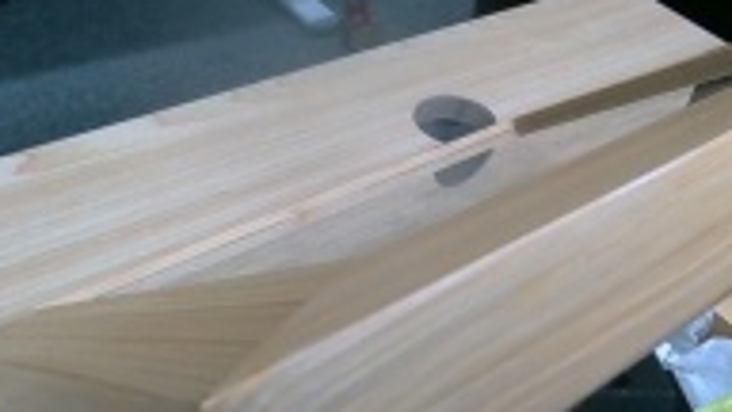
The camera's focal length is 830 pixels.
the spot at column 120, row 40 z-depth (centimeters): 176.2
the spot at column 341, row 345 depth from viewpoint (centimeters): 5.4
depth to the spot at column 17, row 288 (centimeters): 36.0
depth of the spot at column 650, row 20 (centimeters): 61.1
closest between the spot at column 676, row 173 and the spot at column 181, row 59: spot at column 676, row 173
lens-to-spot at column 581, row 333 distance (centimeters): 6.5
